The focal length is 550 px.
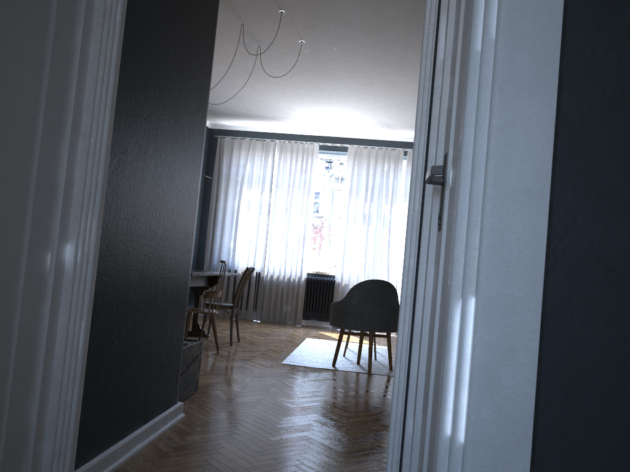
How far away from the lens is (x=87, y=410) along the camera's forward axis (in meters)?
1.90

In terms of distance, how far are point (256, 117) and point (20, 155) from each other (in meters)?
6.74

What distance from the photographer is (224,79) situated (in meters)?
6.48

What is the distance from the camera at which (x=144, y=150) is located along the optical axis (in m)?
2.18

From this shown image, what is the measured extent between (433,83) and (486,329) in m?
1.14

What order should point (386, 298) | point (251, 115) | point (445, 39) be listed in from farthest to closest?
point (251, 115) > point (386, 298) > point (445, 39)

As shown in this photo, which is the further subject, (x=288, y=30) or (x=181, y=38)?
(x=288, y=30)

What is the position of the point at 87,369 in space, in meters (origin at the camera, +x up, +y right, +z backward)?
(-0.43, -0.78, -1.88)

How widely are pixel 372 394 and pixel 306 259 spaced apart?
4510 mm

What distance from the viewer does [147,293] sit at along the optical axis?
2.33m

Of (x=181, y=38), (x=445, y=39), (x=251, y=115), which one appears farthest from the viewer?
(x=251, y=115)

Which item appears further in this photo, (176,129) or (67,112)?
(176,129)

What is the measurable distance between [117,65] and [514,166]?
4.92 ft

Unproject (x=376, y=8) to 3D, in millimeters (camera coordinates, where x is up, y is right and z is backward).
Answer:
(1919, 498, -4436)

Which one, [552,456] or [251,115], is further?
[251,115]

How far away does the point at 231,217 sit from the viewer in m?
8.38

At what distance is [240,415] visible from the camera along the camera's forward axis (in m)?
3.00

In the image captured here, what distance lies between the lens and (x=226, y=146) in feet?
27.8

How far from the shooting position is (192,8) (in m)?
2.57

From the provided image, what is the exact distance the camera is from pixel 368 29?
4.82 meters

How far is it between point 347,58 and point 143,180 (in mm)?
3822

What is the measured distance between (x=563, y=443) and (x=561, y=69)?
46cm

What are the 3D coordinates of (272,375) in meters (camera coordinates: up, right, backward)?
(-1.01, -0.33, -4.18)
